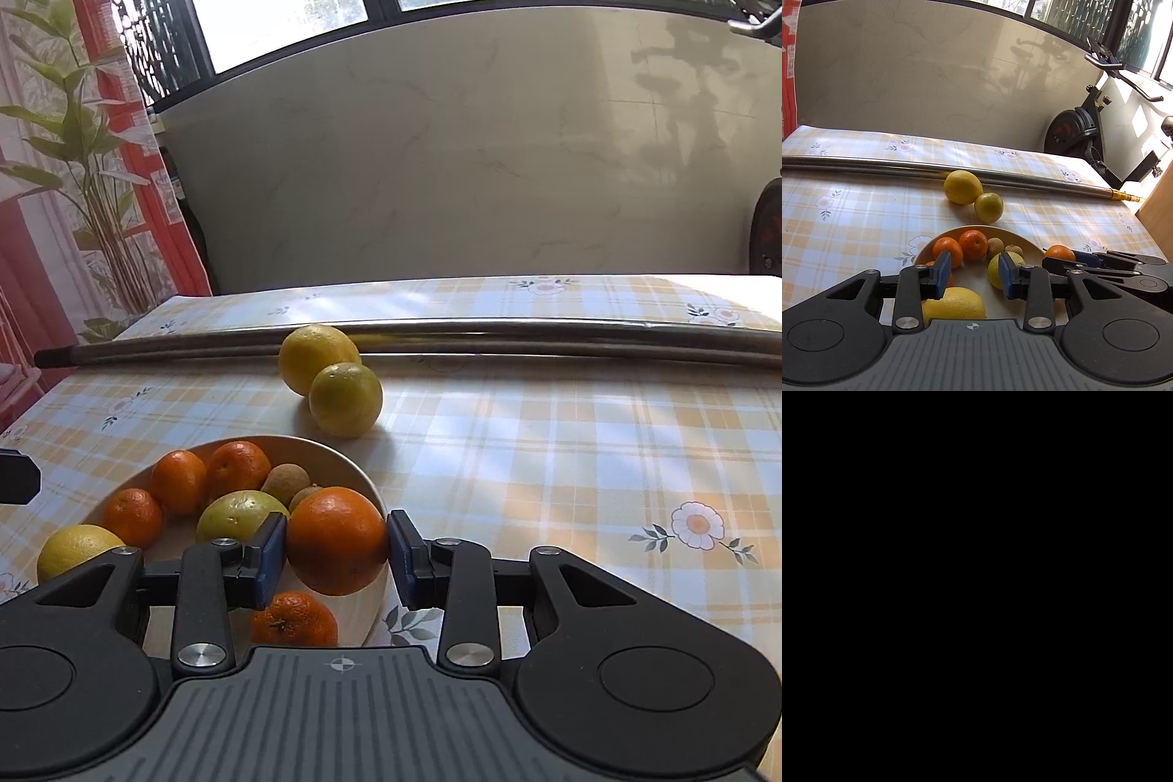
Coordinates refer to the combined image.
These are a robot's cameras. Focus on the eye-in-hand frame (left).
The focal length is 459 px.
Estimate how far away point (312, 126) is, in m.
1.31
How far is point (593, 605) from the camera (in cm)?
7.3
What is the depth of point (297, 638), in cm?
15.8
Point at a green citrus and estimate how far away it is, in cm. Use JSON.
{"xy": [240, 516], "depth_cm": 19.6}
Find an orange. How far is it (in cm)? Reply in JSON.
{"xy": [337, 541], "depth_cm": 12.5}
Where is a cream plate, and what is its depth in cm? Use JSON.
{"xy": [352, 471], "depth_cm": 23.2}
